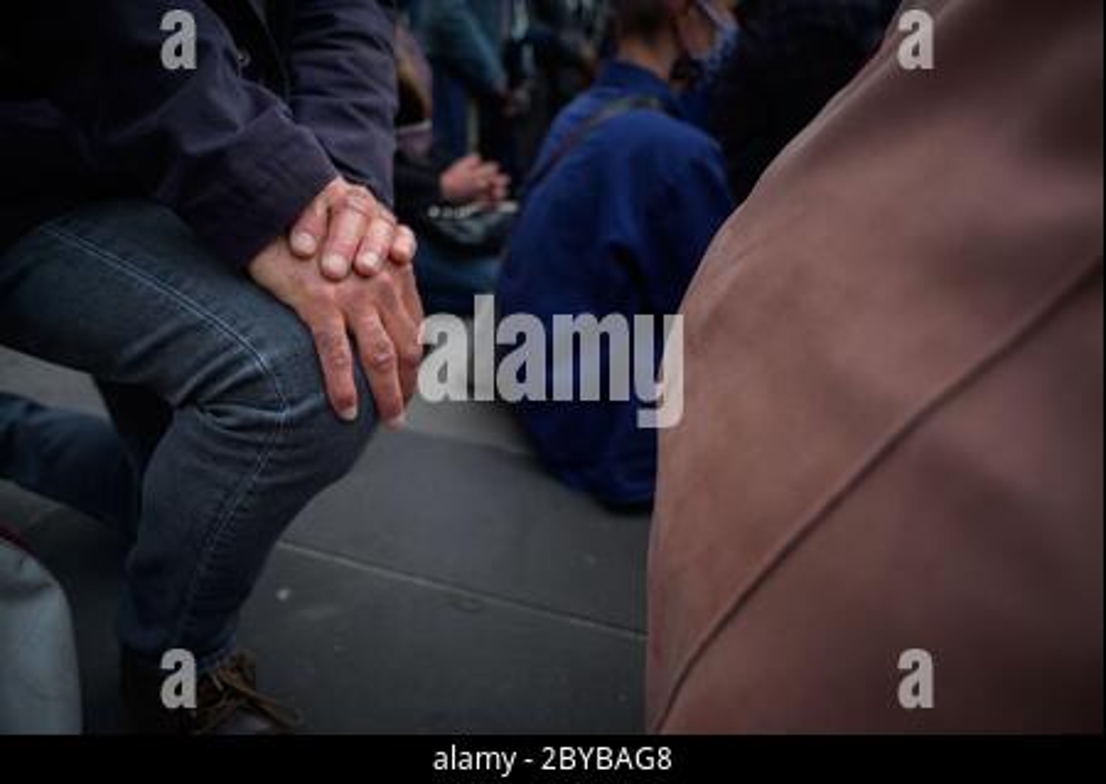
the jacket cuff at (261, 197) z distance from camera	4 feet
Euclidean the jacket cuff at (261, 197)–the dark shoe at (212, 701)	2 feet
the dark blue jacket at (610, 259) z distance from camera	6 feet
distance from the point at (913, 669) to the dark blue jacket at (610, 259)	4 feet
